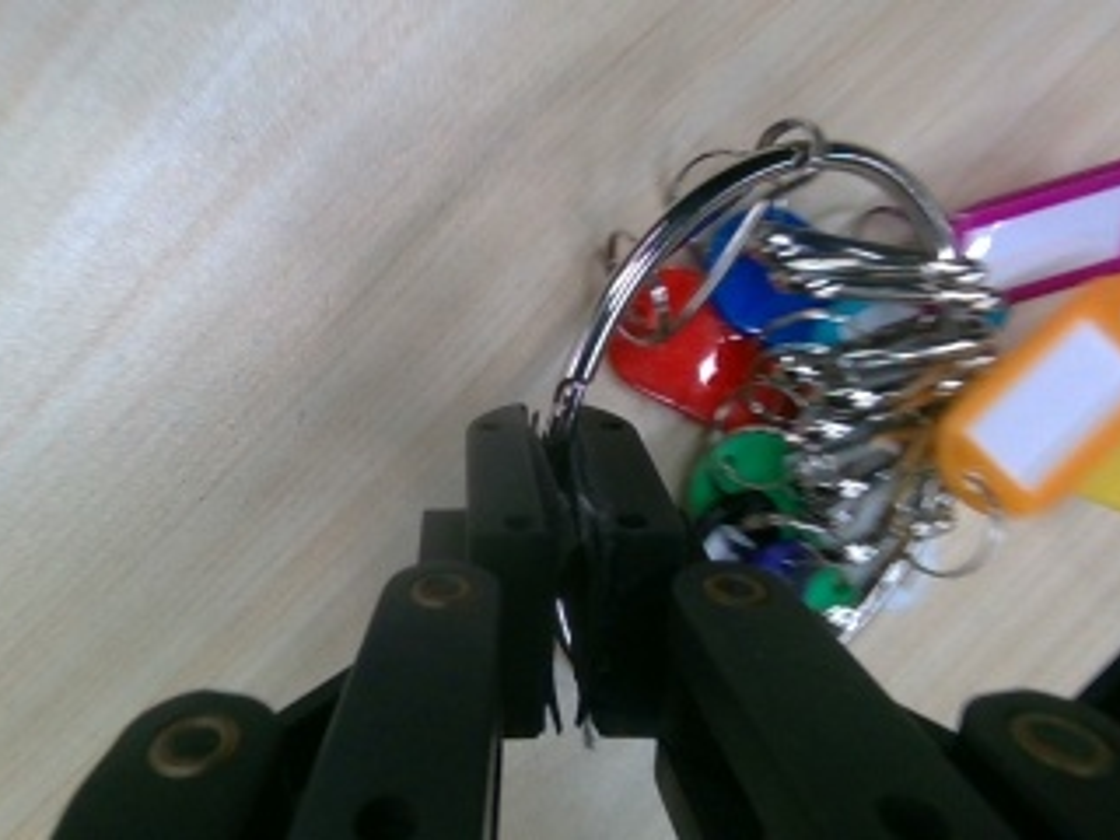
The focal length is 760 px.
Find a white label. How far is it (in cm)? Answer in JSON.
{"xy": [1041, 421], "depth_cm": 12.5}
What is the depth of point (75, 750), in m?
0.127
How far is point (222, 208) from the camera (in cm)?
11.3
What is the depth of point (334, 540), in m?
0.127
